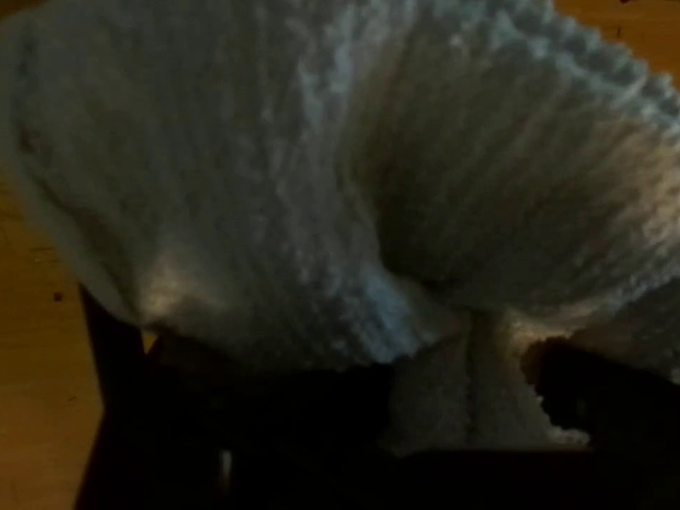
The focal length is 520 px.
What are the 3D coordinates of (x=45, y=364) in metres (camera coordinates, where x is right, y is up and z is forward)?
(-0.147, -0.055, 0.263)

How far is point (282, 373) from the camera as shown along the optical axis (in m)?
0.12

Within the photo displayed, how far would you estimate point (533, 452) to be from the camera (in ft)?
0.31

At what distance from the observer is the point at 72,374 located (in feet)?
0.87

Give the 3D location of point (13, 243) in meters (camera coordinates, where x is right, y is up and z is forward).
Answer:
(-0.152, 0.005, 0.245)

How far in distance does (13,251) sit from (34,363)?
0.06 metres

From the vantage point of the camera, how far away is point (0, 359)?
10.25 inches

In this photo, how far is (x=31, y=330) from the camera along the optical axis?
0.844 feet

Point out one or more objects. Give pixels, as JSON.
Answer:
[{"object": "towel", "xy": [235, 176]}]

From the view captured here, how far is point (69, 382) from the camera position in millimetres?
266

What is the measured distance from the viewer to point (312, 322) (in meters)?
0.11

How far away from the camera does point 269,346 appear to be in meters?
0.11
